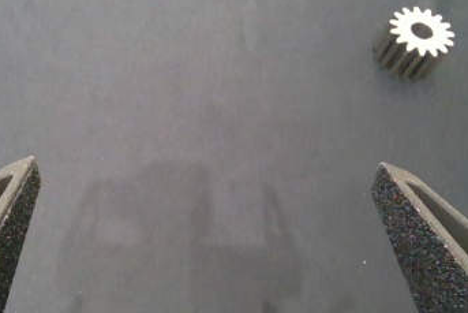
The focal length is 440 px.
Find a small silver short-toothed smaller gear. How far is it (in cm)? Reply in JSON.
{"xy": [410, 49], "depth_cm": 28.2}
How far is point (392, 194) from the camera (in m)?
0.114
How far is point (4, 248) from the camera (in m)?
0.097
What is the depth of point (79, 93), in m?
0.292
